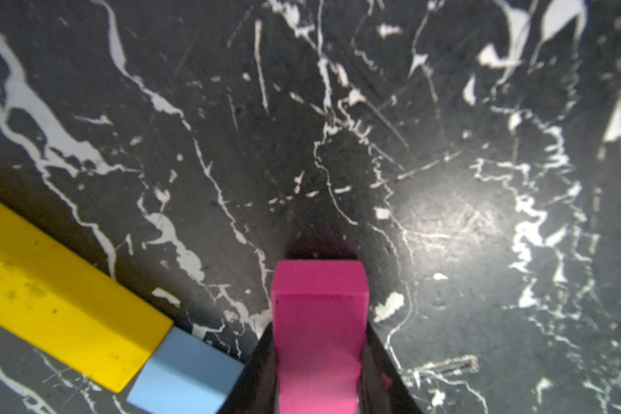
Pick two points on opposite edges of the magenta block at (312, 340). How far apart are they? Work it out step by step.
True size ≈ 2.8 cm
Edges: (274, 340), (364, 340)
Size in pixels = 364 − 274 = 90 px
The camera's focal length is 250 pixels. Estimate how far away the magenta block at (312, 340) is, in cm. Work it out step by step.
Distance from the camera = focal length × true size / size in pixels = 250 × 2.8 / 90 = 7.8 cm
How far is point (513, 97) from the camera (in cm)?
6.4
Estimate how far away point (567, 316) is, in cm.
8.8
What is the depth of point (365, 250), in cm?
8.3
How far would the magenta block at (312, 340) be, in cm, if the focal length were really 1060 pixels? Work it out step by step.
Distance from the camera = focal length × true size / size in pixels = 1060 × 2.8 / 90 = 33.0 cm
